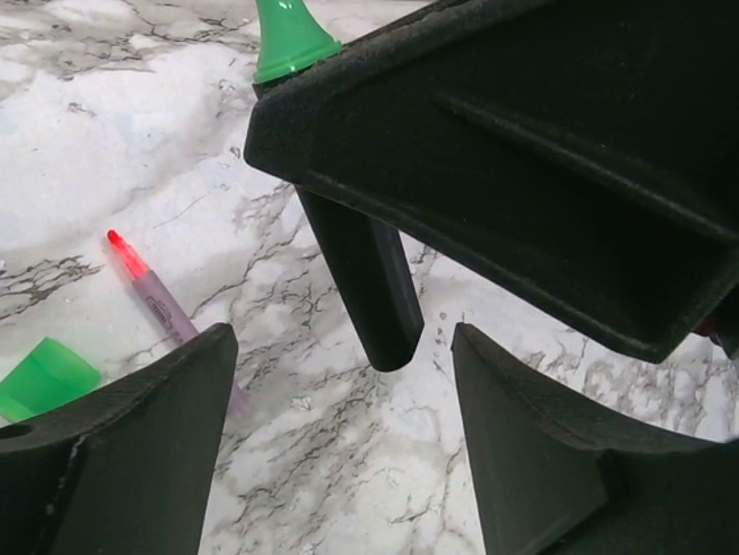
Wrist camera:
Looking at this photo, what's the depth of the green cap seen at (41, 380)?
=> approx. 0.193 meters
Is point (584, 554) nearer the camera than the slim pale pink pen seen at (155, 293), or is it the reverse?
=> point (584, 554)
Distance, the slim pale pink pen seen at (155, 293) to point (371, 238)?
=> approx. 0.155 meters
